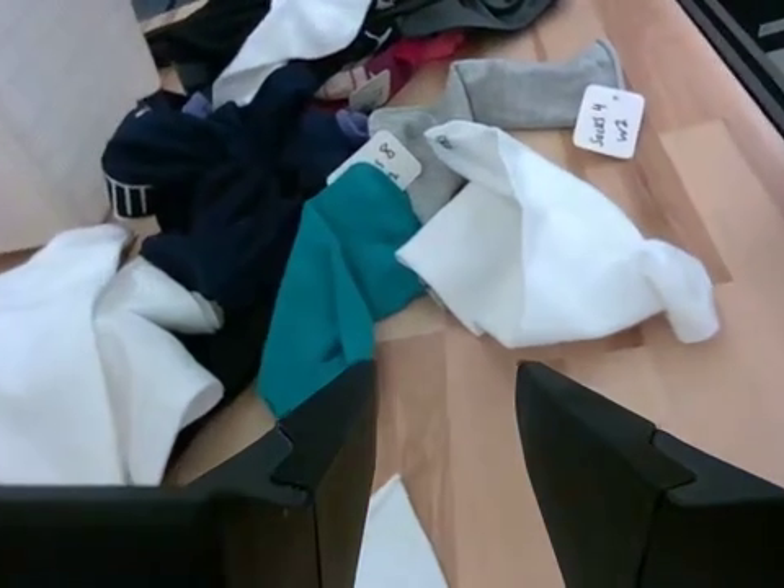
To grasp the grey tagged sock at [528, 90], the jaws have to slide right.
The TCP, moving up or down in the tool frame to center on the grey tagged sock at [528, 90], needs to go 7cm up.
